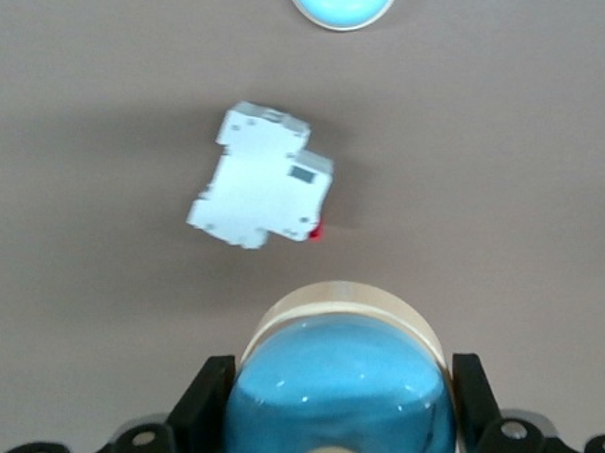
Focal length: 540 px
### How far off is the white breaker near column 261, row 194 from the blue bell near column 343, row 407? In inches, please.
Estimated: 8.0 in.

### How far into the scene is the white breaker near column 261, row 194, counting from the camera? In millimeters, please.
About 307 mm from the camera.

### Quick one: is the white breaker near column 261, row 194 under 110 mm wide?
yes

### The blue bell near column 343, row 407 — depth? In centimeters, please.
Around 11.7 cm.

